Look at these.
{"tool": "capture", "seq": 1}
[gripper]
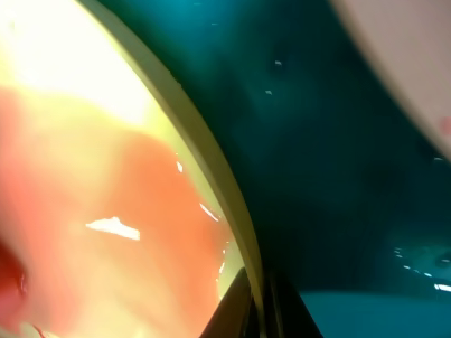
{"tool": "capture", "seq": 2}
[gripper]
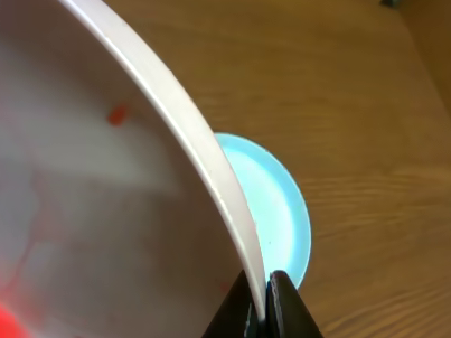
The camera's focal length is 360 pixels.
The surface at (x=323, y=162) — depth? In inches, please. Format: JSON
{"answer_in": 19.7}

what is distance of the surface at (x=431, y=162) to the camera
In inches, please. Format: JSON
{"answer_in": 25.2}

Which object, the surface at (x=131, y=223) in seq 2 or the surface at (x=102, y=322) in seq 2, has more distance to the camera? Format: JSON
{"answer": "surface at (x=102, y=322) in seq 2"}

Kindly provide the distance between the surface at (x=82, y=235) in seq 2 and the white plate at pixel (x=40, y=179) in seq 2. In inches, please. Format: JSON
{"answer_in": 0.9}

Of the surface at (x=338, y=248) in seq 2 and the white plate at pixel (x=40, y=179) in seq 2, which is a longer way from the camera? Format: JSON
{"answer": "surface at (x=338, y=248) in seq 2"}

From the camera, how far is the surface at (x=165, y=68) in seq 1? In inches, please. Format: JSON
{"answer_in": 3.5}

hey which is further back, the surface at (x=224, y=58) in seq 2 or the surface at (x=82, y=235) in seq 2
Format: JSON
{"answer": "surface at (x=224, y=58) in seq 2"}

